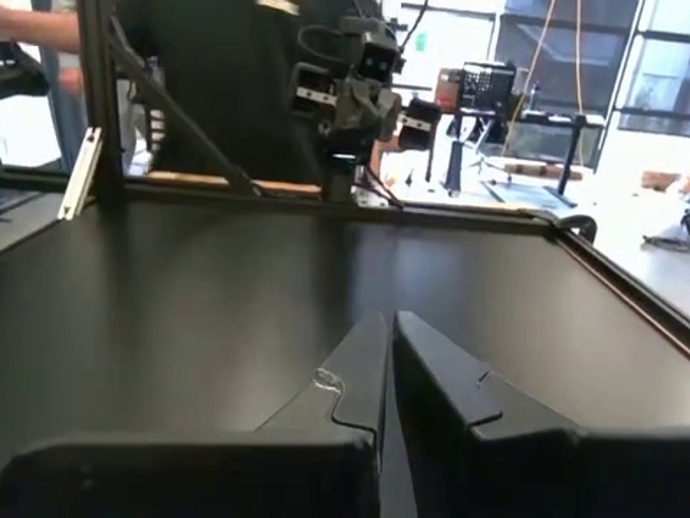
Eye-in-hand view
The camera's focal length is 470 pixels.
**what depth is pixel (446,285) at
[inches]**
Around 21.6 inches

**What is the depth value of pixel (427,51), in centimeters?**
Around 332.1 centimeters

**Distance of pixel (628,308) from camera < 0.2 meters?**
No

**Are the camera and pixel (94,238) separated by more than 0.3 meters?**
Yes

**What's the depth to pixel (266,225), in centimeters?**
Around 67.8 centimeters

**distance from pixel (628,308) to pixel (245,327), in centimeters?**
Around 43.1 centimeters

